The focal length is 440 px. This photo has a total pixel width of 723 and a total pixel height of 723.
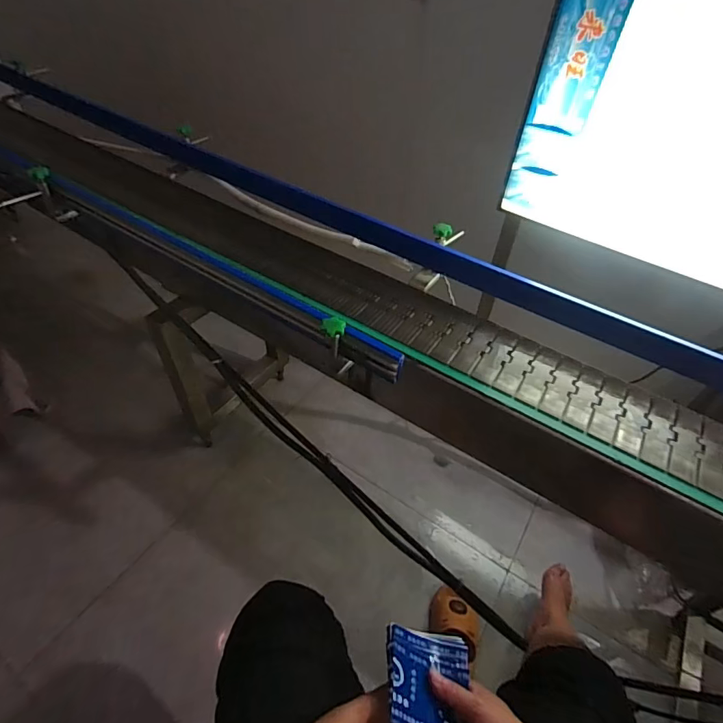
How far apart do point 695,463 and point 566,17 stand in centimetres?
77.4

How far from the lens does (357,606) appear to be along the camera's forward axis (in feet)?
3.640

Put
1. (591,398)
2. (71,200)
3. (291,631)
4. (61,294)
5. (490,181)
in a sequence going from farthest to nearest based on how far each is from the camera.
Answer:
1. (61,294)
2. (490,181)
3. (71,200)
4. (591,398)
5. (291,631)

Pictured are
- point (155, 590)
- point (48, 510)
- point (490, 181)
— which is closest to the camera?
point (155, 590)

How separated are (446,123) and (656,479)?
1.282 meters

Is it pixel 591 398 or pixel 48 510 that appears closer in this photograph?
pixel 591 398

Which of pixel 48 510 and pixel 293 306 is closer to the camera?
pixel 293 306

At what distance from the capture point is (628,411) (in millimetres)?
689

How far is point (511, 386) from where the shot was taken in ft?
2.338

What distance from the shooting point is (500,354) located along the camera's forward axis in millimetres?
766

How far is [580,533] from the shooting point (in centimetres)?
120.0

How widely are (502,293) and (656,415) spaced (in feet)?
1.700

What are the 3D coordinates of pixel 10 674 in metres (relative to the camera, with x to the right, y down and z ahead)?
(-0.703, 0.629, 0.962)

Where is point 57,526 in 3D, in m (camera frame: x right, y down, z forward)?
(-0.748, 0.405, 1.161)

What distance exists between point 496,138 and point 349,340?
3.597 ft

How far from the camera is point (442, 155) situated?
4.928 ft

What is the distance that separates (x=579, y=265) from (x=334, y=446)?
87.8 cm

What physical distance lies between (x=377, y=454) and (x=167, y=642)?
66.5cm

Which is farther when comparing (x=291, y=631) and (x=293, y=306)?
(x=293, y=306)

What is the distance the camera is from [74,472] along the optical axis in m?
1.266

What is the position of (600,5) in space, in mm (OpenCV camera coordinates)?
(406, -603, 708)

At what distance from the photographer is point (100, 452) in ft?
4.262

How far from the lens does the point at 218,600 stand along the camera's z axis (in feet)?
3.469
